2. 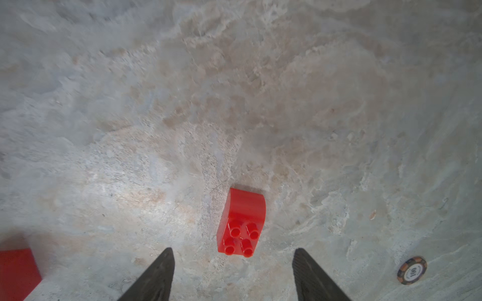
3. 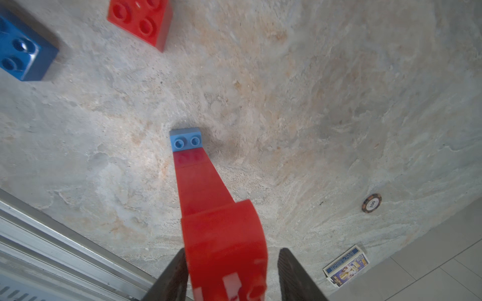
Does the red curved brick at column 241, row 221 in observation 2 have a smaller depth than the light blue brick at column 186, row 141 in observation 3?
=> Yes.
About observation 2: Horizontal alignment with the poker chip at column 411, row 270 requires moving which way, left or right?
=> right
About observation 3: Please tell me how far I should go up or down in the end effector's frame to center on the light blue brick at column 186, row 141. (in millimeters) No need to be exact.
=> up: 24
